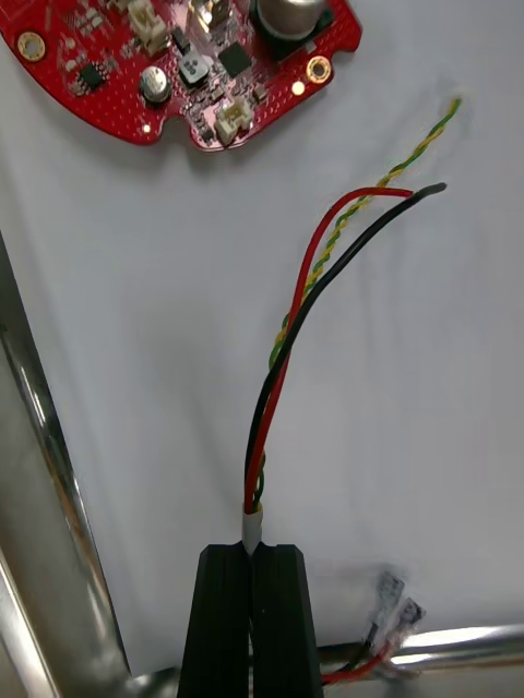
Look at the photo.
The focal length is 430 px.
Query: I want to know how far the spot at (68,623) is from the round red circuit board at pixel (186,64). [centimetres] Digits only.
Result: 17.1
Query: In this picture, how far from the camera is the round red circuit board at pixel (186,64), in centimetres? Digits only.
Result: 10.0
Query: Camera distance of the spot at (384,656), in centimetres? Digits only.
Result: 16.1
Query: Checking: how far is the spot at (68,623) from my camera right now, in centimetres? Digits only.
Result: 14.3
